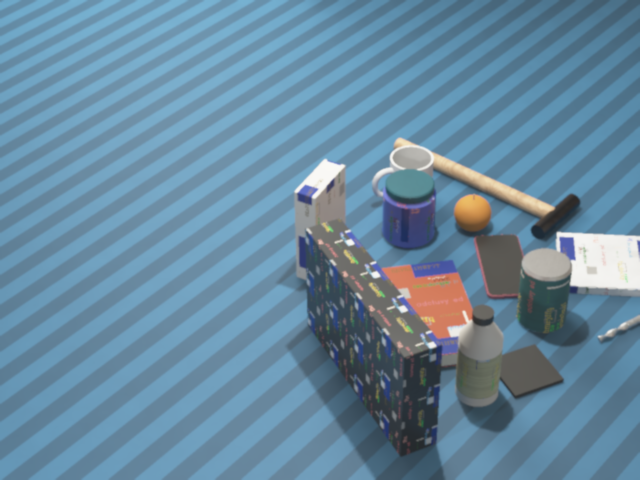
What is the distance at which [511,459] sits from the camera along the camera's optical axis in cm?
181.8

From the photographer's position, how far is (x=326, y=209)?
6.732ft

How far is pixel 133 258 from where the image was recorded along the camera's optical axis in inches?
85.10

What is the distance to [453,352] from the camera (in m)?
1.95

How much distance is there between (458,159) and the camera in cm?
236.4

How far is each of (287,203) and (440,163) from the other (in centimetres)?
27.7

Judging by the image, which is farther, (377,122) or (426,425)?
(377,122)

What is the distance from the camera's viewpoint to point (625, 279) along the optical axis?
208.3 cm

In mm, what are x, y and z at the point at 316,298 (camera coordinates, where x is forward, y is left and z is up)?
(1957, 5, -85)

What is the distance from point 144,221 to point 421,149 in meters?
0.48

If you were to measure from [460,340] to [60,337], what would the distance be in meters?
0.61

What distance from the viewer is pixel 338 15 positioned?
2.77m

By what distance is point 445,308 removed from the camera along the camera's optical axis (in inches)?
79.54

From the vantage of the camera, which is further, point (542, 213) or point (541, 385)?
point (542, 213)

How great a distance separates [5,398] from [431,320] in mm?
631

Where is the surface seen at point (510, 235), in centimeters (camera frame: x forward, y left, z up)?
(218.2, -31.0, 0.7)

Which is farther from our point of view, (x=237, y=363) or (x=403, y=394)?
(x=237, y=363)

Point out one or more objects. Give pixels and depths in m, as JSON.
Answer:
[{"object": "can", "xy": [544, 290], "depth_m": 1.955}, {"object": "hammer", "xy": [507, 194], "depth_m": 2.248}]
